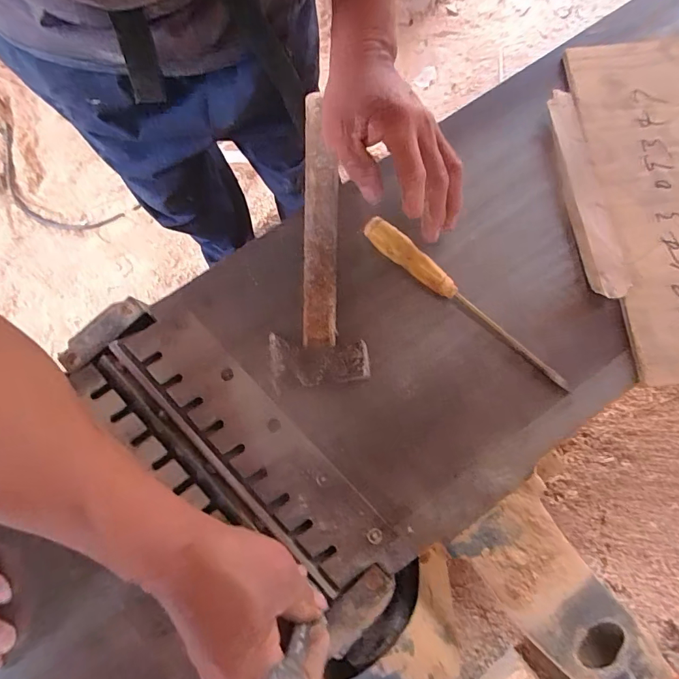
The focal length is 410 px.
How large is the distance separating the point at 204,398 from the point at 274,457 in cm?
8.7

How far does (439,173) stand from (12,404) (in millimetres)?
325

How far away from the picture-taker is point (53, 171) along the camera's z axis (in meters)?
1.38

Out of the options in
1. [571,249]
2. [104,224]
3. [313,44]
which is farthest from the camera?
[104,224]

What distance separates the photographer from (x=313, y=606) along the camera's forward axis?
0.992 ft

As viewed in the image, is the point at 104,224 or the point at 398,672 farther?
the point at 104,224

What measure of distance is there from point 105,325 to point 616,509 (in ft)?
3.20

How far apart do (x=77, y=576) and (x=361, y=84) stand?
0.48 meters

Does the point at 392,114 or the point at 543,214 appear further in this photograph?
the point at 543,214

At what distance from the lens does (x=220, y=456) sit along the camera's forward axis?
384mm

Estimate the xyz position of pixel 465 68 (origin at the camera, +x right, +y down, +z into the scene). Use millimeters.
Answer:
(446, -950, 1359)

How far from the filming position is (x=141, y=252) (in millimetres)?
1296

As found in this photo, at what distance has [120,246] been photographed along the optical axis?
130.6 centimetres

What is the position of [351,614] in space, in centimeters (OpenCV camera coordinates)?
(1.3, 23.5, 35.3)

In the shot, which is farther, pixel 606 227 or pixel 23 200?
pixel 23 200

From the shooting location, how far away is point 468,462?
1.178ft

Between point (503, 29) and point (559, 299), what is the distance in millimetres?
1499

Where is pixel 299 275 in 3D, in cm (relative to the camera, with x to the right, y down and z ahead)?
(-3.7, -6.2, 39.6)

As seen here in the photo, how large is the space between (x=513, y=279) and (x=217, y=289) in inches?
11.62

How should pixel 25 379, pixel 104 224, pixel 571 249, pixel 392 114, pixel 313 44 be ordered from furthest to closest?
pixel 104 224, pixel 313 44, pixel 571 249, pixel 392 114, pixel 25 379

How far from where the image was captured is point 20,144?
1.40 metres

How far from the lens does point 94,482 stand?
9.65 inches

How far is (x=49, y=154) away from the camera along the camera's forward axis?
1.40 meters
